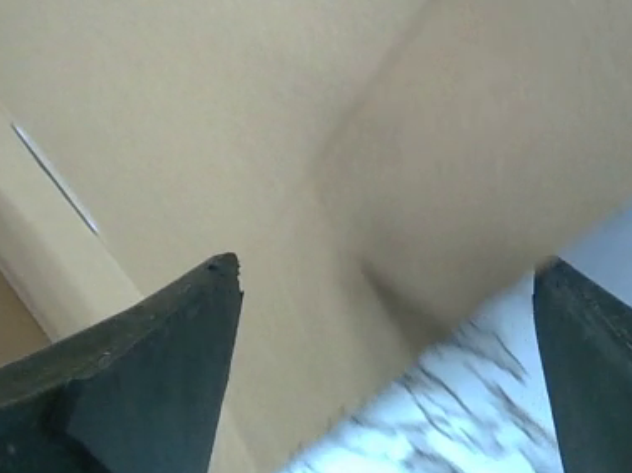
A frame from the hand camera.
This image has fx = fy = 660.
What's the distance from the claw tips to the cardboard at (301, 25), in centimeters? 8.4 centimeters
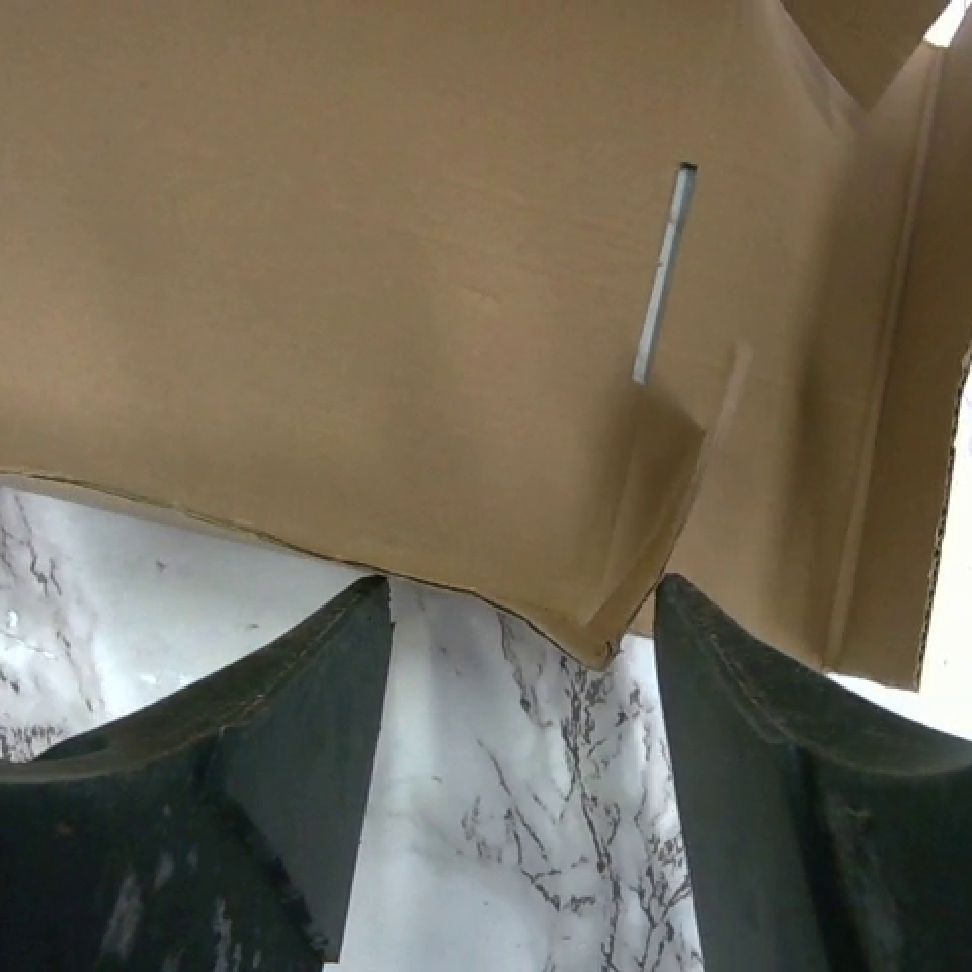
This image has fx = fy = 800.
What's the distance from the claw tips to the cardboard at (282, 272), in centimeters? 9.8 centimeters
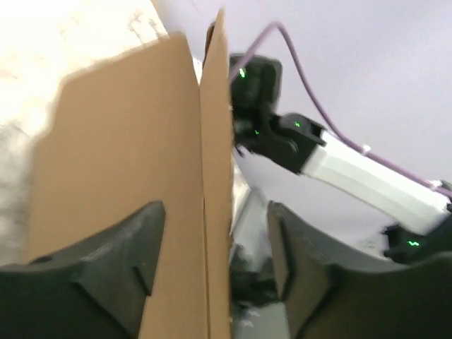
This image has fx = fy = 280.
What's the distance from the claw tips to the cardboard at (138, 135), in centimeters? 12.3 centimeters
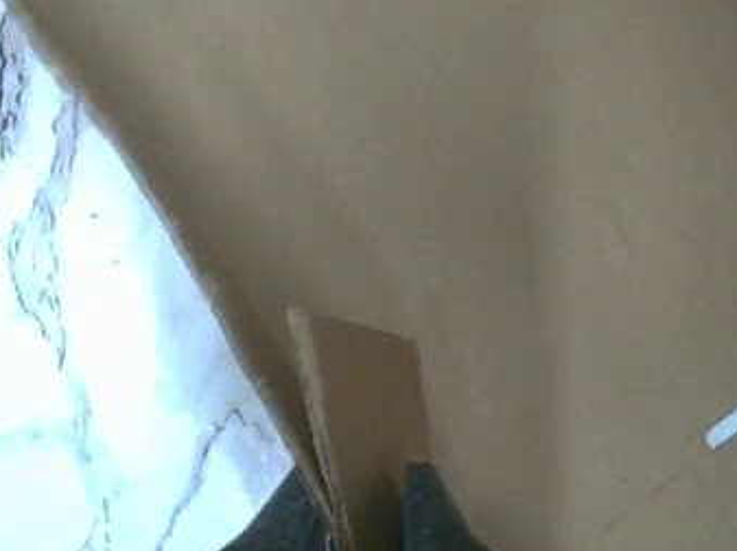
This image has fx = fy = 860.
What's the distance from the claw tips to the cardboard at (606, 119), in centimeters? 8.3 centimeters
